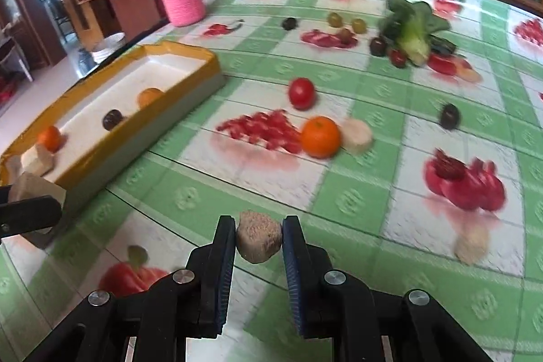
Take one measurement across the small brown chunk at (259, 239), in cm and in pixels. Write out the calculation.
Physical span ≈ 2.3 cm
Edge pixels: (259, 212), (259, 263)
Span in pixels = 263 − 212 = 51 px
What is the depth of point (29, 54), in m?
2.81
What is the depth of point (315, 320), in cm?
6.5
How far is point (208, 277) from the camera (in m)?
0.08
